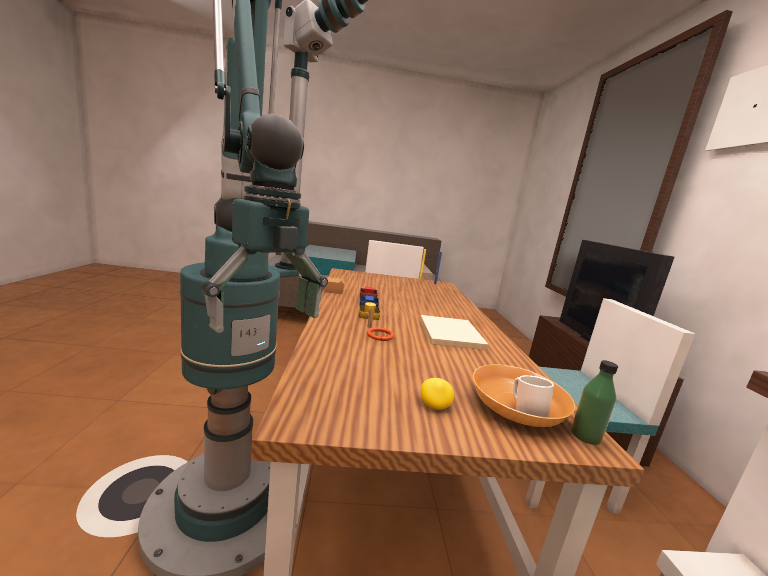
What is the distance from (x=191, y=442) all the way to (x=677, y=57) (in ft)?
11.602

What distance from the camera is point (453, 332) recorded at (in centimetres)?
134.6

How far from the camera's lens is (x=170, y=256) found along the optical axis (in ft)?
13.884

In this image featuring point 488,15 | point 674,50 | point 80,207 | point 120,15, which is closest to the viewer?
point 674,50

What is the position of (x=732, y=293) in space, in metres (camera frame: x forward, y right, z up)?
(1.759, 1.821, -0.029)

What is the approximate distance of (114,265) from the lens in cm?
420.5

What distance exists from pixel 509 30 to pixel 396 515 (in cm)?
346.0

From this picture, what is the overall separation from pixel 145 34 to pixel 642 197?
4.971 m

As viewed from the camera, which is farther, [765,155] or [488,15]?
[488,15]

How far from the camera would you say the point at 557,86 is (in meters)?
3.711

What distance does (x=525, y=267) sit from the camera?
3.944 meters

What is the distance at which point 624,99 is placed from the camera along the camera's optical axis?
2.502 m

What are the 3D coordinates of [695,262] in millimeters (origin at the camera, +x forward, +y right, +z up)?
(1970, 1823, 149)

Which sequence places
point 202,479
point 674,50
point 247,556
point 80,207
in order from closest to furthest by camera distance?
point 247,556 < point 202,479 < point 674,50 < point 80,207

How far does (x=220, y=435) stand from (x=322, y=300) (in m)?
0.682

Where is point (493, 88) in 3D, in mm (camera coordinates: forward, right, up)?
(3942, 1282, 2336)

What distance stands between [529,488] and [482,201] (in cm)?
345.4

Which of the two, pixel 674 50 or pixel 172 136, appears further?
pixel 172 136

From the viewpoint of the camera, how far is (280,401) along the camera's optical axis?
80.3cm

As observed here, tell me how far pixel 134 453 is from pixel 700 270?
308.2cm

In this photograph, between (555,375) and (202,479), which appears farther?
(555,375)

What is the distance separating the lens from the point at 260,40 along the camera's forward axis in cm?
83.8

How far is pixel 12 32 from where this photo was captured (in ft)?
9.736
